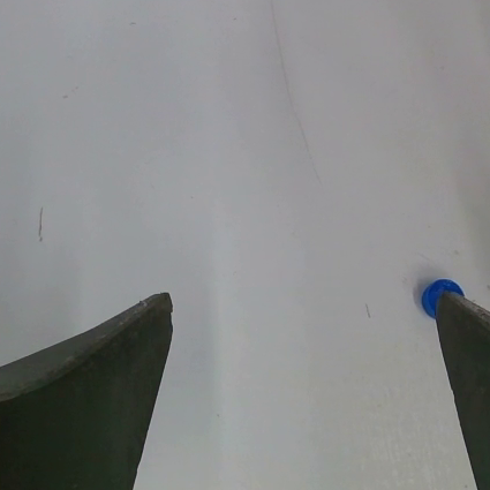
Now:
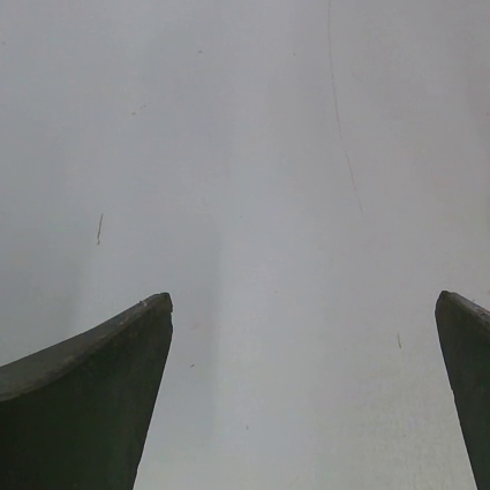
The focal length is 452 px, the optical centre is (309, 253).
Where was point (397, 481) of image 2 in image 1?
[376, 452]
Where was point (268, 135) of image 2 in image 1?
[213, 109]
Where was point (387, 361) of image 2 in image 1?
[357, 333]
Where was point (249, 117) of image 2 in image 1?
[191, 91]
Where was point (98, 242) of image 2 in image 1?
[40, 241]
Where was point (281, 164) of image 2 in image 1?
[230, 139]
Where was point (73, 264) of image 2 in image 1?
[14, 267]
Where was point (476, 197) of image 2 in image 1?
[436, 156]
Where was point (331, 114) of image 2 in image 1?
[279, 81]
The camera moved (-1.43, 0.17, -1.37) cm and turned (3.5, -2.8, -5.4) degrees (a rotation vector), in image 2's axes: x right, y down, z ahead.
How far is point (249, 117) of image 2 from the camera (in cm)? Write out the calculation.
In image 1: (191, 91)
Lens distortion: small
Without the rotation = (191, 91) rotated by (-3.5, 2.8, 5.4) degrees = (230, 114)
Disparity in x = 230 - 249 = -19 px
Pixels from centre = 230 - 309 = -79 px
Depth = (focal length * move right - pixels from centre * move ahead) / disparity = (452 * (-1.43) - (-79) * (-1.37)) / (-19) = (-646.36 - 108.23) / (-19) = -754.59 / (-19) = 39.7 cm
